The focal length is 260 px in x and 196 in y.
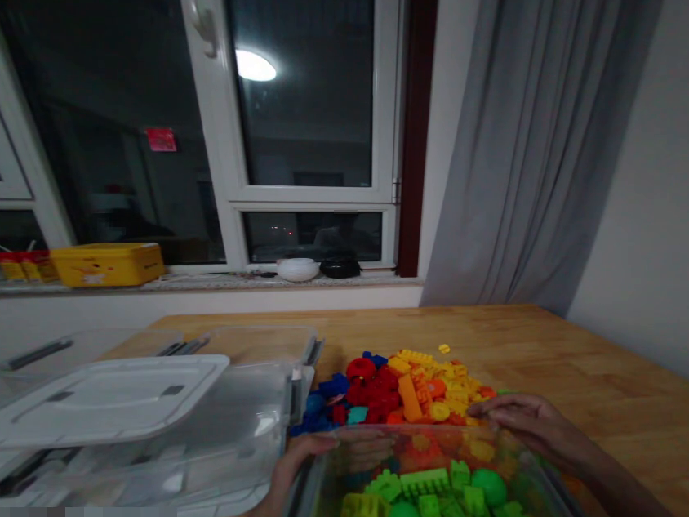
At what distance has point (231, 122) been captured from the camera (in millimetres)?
850

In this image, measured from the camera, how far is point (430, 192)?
80.3 centimetres

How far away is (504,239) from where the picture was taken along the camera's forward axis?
79.3cm

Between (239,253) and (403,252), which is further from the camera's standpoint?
(239,253)

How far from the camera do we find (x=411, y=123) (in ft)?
2.44

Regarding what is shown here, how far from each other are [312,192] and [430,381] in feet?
2.62

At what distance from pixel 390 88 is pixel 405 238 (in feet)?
2.08

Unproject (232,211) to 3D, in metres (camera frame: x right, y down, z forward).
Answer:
(-0.372, -0.214, 0.933)

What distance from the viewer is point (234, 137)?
869 mm

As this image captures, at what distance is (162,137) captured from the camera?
0.91 m

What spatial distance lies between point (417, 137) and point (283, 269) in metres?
0.69

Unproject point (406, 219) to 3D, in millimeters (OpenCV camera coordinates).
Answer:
(204, -172, 838)

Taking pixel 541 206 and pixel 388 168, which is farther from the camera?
pixel 388 168

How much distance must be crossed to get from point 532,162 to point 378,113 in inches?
20.66

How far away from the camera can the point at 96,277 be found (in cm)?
85.0

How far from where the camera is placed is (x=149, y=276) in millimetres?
908

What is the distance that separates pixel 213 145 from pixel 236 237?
15.28 inches

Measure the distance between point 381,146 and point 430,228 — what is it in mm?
400

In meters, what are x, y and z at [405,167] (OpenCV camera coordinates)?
(0.193, -0.376, 0.793)

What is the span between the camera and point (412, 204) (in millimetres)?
820

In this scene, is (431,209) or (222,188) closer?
(431,209)
